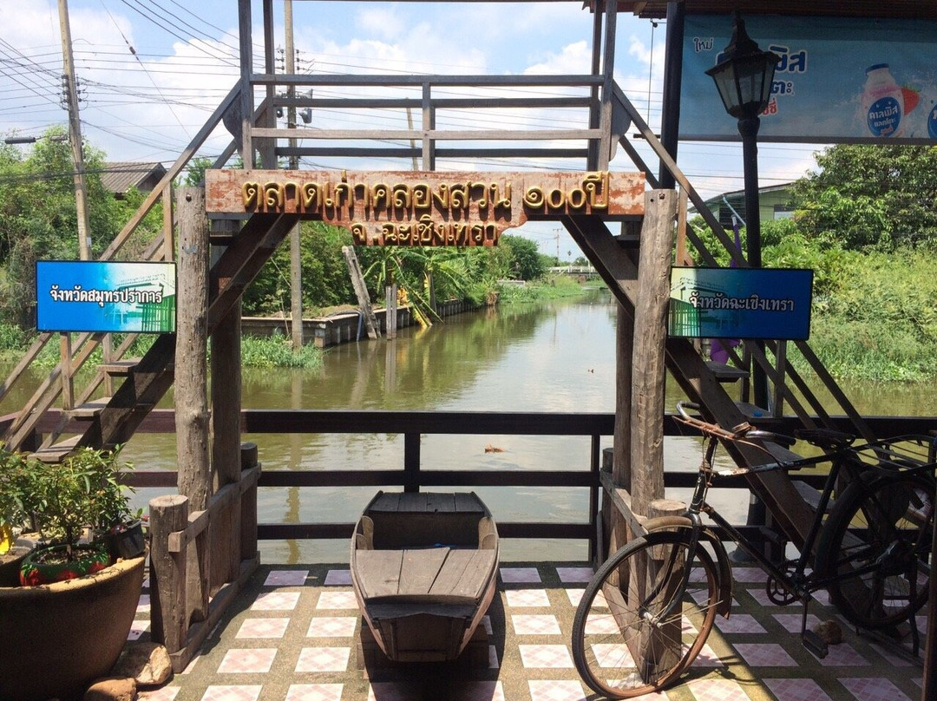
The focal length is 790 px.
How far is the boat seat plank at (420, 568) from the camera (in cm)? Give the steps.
Endpoints: (403, 551), (450, 551)
Real span ≈ 27.7 cm
Span in pixels = 450 − 403 = 47 px
Distance = focal length × real span / span in pixels = 790 × 27.7 / 47 = 465.6 cm
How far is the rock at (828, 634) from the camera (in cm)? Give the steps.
Endpoints: (813, 631), (842, 631)
Real span ≈ 17.3 cm
Span in pixels = 842 − 813 = 29 px
Distance = focal length × real span / span in pixels = 790 × 17.3 / 29 = 471.3 cm
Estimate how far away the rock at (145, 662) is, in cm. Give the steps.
Endpoints: (111, 672), (172, 671)
Real span ≈ 32.1 cm
Span in pixels = √((172 − 111)² + (672 − 671)²) = 61 px
Distance = focal length × real span / span in pixels = 790 × 32.1 / 61 = 415.7 cm
